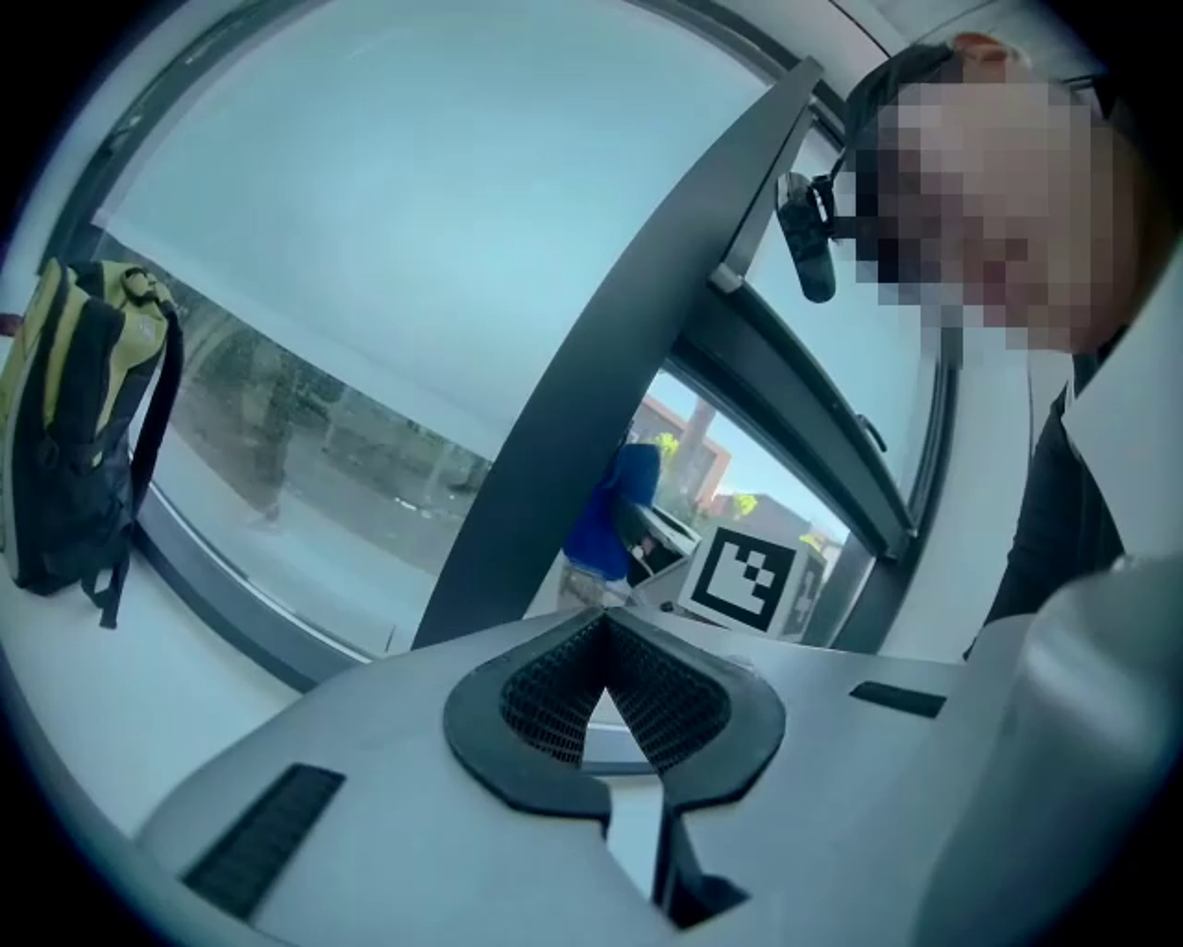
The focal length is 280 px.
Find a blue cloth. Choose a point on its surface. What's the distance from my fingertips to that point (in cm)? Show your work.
Where the fingertips would meet: pixel (617, 598), depth ≈ 11.0 cm
Blue cloth: pixel (594, 544), depth ≈ 28.1 cm
Ahead = object depth - fingertip depth = 28.1 - 11.0 = 17.1 cm
Right of the fingertips ≈ -1.2 cm
Down from the fingertips ≈ 2.3 cm
Total distance = √(ahead² + right² + down²) = √(17.1² + (-1.2)² + 2.3²) = 17.3 cm
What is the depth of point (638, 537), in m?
0.24
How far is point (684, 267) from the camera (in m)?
0.21
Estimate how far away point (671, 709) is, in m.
0.07
